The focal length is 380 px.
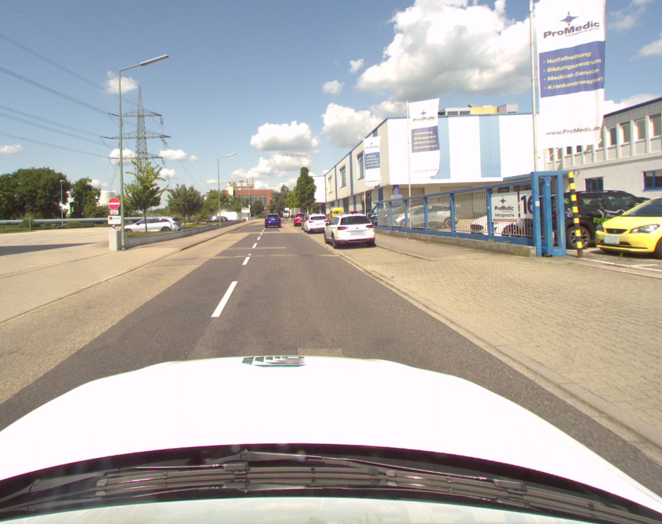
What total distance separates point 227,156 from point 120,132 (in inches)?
1124

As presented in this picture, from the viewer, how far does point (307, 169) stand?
38.8 m

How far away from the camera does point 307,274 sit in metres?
9.58

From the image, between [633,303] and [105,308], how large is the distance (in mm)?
7904

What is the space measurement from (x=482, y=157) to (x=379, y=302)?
37042 millimetres

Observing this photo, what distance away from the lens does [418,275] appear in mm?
9473

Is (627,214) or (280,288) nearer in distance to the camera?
(280,288)

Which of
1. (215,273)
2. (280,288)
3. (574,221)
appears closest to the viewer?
(280,288)

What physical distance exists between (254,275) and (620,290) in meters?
6.85

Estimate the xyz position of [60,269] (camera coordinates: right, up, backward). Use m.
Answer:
(-8.71, -0.30, -11.11)

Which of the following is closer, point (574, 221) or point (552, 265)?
point (552, 265)

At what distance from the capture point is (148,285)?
8188 millimetres

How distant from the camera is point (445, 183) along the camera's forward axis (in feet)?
142

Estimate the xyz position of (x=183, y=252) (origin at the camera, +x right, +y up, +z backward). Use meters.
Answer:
(-6.60, 0.38, -16.12)

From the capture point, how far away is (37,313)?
231 inches

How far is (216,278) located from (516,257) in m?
7.57

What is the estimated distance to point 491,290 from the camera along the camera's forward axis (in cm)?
754

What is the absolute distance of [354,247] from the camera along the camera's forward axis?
17.4m

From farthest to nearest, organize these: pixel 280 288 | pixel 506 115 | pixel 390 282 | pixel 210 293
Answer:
pixel 506 115 > pixel 390 282 > pixel 280 288 > pixel 210 293

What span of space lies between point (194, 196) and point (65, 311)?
32.4 meters

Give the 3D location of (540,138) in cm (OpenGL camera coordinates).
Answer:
(568, 345, -1137)

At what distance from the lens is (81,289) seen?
26.5ft

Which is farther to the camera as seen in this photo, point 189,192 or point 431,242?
point 189,192
